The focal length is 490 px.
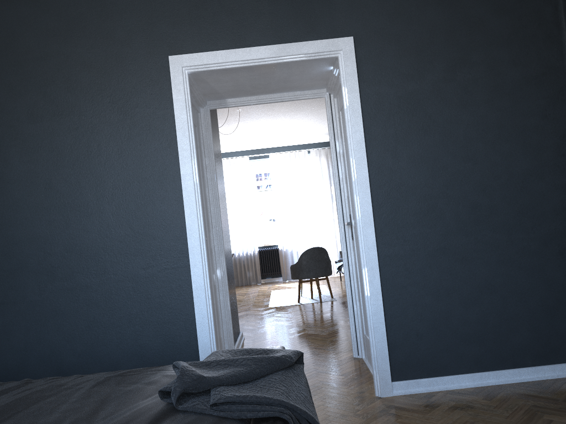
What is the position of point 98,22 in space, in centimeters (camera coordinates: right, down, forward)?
(-118, -126, 313)

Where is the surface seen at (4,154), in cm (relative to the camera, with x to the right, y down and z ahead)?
(-177, -42, 311)

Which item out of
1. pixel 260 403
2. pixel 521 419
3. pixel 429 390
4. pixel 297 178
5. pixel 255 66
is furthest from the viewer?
pixel 297 178

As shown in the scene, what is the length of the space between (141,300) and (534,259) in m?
2.50

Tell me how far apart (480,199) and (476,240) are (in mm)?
261

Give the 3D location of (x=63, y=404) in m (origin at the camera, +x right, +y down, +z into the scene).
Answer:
(-0.70, 0.59, 1.56)

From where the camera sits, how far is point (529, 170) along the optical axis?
311 centimetres

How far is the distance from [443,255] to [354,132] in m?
0.96

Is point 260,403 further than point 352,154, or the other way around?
point 352,154

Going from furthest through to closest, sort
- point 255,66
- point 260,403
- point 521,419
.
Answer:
point 255,66, point 521,419, point 260,403

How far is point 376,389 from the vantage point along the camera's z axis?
3.08 meters

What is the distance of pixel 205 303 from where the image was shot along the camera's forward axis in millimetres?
3064

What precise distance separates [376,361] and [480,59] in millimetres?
2029

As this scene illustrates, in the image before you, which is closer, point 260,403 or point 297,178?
point 260,403

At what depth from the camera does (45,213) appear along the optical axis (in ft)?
10.2

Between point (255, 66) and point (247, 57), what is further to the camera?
point (255, 66)

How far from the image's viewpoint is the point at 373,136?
3118mm

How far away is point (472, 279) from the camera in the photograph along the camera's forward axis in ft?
10.2

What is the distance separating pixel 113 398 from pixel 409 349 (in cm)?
205

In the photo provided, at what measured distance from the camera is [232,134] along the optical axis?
9274mm

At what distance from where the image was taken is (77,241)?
3102 mm

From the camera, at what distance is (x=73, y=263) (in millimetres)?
3100

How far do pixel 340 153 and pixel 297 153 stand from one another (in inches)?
264
